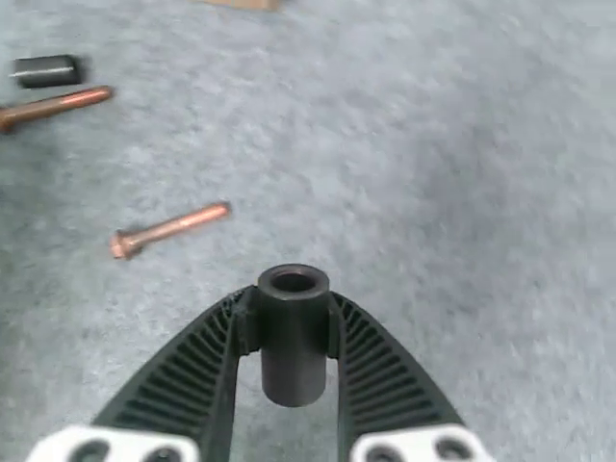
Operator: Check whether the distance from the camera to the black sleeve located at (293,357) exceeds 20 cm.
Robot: No
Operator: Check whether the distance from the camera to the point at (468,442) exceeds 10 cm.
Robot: No
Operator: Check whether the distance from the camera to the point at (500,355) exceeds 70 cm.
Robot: No
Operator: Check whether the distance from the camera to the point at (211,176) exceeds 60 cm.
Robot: No
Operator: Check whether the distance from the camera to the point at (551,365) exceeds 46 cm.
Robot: No
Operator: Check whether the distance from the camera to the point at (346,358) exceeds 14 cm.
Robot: No
